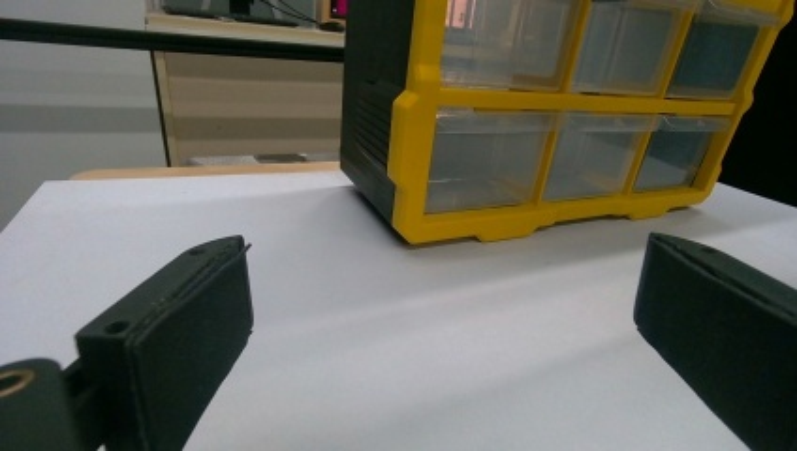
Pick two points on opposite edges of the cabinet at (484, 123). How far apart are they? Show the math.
Real size ≈ 40.7 cm
Opposite edges: (341, 123), (737, 123)
Apparent size = 737 − 341 = 396 px
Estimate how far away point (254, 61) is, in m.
1.308
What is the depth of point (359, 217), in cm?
36.3
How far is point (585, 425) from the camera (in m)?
0.182
